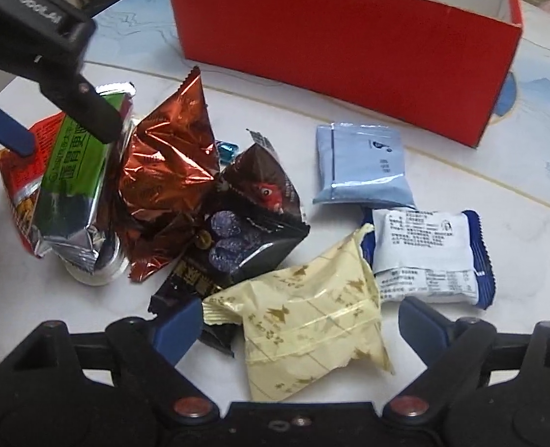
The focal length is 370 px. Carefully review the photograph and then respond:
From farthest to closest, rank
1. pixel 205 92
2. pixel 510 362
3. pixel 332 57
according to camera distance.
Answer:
pixel 205 92
pixel 332 57
pixel 510 362

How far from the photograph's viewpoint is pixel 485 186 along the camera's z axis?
0.228m

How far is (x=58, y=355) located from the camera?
0.229 feet

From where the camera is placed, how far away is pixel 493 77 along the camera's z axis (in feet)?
0.624

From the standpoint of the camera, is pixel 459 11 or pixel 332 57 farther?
pixel 332 57

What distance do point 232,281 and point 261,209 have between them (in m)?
0.041

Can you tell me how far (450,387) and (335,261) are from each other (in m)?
0.108

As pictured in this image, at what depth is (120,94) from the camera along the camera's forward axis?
21.1 centimetres

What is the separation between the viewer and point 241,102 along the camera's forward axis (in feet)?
0.941

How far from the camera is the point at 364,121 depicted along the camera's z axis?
0.267m

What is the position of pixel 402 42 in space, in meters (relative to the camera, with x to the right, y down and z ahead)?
(0.081, -0.118, 0.206)

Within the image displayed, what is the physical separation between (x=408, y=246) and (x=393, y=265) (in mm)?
15

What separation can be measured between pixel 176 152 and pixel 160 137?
13mm

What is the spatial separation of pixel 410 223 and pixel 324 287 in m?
0.071

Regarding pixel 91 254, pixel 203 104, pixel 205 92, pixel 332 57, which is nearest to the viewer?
pixel 91 254

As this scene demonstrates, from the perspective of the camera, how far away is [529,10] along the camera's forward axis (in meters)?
0.413

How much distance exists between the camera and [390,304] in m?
0.185

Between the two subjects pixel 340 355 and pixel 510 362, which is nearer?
pixel 510 362

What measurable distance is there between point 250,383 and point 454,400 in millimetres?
111

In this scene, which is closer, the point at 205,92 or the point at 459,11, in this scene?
the point at 459,11

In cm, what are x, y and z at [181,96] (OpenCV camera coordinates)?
(-5.2, -6.9, 18.8)

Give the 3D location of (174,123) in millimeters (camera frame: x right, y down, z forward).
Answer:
(-55, -53, 187)

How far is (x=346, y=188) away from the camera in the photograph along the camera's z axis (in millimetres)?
204
